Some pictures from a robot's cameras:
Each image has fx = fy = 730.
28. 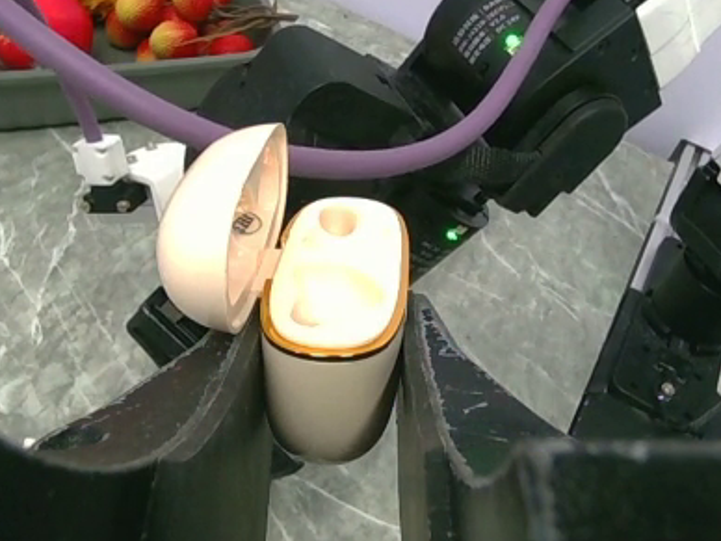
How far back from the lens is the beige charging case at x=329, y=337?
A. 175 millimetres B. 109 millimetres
B
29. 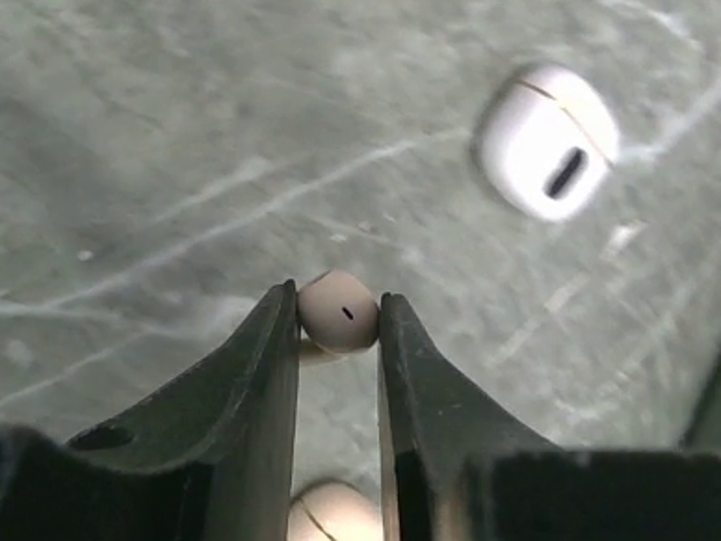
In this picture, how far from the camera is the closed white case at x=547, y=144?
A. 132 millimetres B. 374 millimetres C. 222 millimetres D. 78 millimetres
C
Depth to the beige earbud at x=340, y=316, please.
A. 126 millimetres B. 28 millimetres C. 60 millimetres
A
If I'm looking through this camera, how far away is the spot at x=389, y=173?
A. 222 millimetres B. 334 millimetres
A
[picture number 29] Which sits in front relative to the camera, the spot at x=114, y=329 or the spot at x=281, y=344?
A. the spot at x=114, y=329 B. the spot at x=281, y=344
B
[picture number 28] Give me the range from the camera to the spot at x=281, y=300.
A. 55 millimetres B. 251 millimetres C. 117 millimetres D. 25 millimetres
C
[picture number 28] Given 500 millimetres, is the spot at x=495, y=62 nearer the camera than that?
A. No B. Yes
B
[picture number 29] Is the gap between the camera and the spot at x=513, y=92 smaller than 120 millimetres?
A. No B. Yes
A
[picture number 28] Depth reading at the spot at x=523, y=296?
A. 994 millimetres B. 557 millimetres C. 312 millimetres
B
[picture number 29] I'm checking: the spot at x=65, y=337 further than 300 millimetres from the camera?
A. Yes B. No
B
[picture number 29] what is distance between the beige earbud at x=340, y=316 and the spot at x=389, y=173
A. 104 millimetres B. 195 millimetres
A
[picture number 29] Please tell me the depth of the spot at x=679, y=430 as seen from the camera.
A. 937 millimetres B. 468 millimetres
B
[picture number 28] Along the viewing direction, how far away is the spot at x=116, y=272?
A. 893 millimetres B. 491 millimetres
B
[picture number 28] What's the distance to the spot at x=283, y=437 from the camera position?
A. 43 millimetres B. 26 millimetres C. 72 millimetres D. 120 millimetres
D
